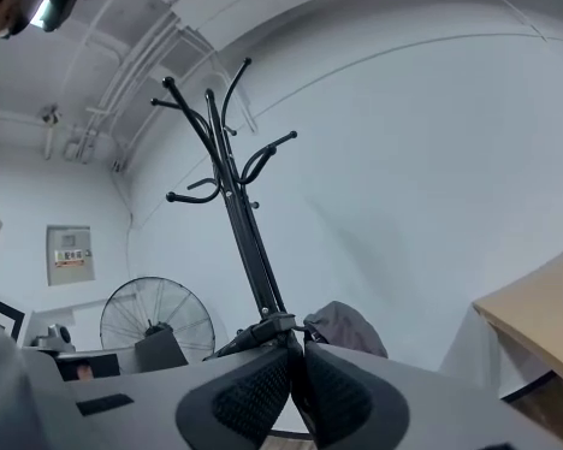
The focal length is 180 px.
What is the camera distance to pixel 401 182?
0.745m

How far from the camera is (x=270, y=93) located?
116.0 centimetres

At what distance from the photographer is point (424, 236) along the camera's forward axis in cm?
67.0

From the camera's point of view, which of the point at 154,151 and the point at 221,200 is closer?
the point at 221,200

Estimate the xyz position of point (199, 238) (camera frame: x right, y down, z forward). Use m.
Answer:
(-0.605, 0.091, 1.281)

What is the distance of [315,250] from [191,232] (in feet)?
3.166

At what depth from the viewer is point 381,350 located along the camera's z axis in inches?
11.16

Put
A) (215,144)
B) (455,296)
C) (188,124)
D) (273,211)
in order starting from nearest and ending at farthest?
(215,144), (455,296), (273,211), (188,124)

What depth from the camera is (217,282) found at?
1164 millimetres

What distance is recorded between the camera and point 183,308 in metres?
1.105

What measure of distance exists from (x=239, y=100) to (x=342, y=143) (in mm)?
881

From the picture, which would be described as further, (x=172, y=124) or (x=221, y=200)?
(x=172, y=124)

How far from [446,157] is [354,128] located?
480 millimetres

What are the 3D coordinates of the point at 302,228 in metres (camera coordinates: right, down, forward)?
(0.107, 0.014, 0.927)

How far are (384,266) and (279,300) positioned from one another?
1.975 feet

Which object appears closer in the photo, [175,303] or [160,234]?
[175,303]

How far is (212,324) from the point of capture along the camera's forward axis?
1.124 meters

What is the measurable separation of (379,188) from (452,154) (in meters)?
0.412

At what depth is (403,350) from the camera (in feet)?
2.023

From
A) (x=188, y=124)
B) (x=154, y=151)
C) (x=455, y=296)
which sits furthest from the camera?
(x=154, y=151)

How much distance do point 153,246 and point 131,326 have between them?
823 mm

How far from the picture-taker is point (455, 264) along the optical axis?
58.7cm

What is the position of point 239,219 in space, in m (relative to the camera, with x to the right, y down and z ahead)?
(-0.087, -0.012, 0.381)
